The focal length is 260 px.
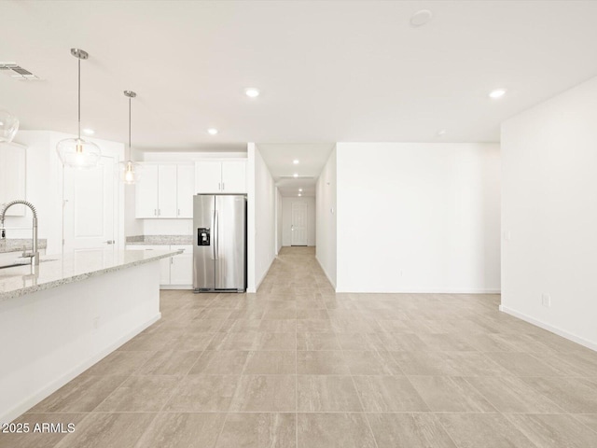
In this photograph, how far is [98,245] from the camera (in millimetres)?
4660

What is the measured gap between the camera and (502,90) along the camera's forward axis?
294 cm

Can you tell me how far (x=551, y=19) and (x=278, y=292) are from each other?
4.67 metres

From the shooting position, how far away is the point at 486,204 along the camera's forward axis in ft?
16.0

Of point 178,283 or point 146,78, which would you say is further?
point 178,283

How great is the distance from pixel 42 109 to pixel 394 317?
5.45 m

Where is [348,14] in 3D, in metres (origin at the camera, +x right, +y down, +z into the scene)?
(0.35, -1.48, 1.85)

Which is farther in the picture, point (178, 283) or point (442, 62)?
point (178, 283)

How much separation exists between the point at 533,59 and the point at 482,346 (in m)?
2.80

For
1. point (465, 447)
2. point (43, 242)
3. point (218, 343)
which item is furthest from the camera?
point (43, 242)

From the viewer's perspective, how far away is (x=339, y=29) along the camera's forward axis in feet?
6.55

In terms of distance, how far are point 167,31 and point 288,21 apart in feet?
3.06

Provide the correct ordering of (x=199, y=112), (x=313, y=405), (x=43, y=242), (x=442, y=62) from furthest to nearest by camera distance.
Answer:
(x=43, y=242) > (x=199, y=112) > (x=442, y=62) > (x=313, y=405)

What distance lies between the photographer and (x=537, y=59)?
2369 millimetres

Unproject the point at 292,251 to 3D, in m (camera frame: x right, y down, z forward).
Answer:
(-0.27, 1.23, 11.73)

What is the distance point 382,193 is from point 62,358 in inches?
189

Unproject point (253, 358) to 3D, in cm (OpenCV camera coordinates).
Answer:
(-43, 127, 248)

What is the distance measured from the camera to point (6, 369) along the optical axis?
1658 mm

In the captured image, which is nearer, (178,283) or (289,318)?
(289,318)

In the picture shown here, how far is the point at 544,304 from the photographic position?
3.26 meters

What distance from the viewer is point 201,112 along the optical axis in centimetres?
352

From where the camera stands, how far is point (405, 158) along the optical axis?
4957 millimetres

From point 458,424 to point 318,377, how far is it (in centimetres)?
99
